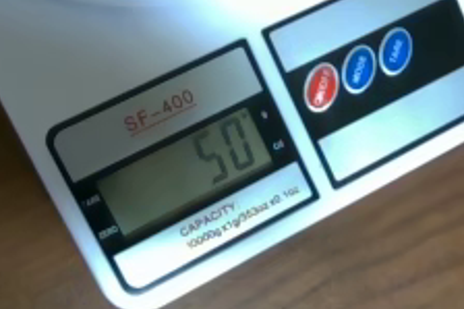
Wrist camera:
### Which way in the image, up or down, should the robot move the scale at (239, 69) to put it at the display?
down

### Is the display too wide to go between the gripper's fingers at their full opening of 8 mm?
yes

